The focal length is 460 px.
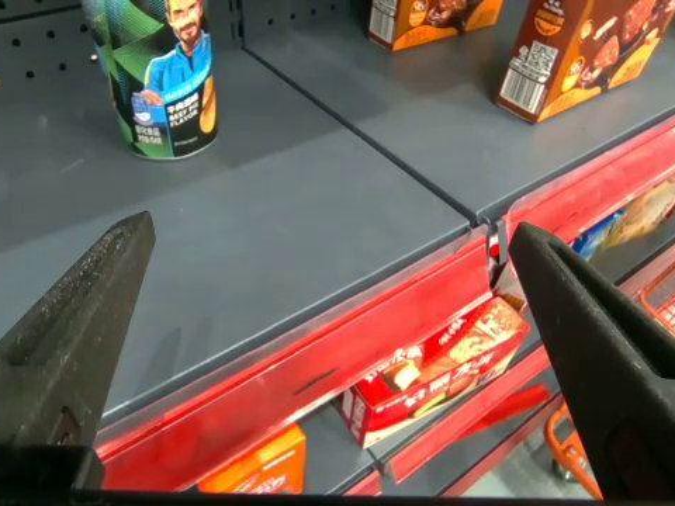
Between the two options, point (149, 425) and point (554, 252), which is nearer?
point (554, 252)

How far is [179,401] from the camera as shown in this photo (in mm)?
190

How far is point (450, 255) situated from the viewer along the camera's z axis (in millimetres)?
260

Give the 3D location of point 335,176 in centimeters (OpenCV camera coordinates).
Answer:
(-0.3, -4.8, 30.0)

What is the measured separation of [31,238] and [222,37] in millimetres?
251

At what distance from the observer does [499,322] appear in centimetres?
61.0

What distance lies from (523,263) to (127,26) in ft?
0.74

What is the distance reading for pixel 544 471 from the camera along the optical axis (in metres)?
1.07

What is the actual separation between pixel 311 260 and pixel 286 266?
14 mm

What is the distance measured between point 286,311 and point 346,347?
0.120 feet

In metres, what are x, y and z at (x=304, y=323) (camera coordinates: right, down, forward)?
(-0.016, 0.032, 0.214)

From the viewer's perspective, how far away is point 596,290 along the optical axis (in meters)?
0.10

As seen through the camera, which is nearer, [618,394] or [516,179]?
[618,394]

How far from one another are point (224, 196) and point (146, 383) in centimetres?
12.5

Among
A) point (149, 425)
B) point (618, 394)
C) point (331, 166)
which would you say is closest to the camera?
point (618, 394)

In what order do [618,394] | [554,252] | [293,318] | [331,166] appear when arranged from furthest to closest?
[331,166], [293,318], [554,252], [618,394]

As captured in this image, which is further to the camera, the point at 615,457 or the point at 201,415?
the point at 201,415

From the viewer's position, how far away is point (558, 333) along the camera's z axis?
109mm

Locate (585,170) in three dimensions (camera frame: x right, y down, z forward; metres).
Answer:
(0.155, -0.052, 0.316)

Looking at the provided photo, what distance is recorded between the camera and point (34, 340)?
0.08 metres

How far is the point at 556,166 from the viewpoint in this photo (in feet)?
1.06

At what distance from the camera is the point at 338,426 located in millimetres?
611
